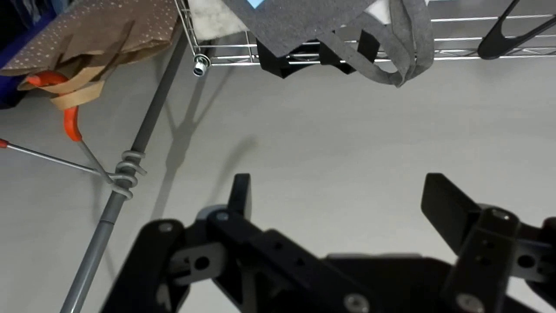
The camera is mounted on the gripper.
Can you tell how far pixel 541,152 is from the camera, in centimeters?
64.4
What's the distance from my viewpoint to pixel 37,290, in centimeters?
73.8
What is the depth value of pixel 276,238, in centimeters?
9.7
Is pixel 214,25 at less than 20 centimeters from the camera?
no
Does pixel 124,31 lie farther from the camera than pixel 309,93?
no
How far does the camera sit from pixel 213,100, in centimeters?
101.1
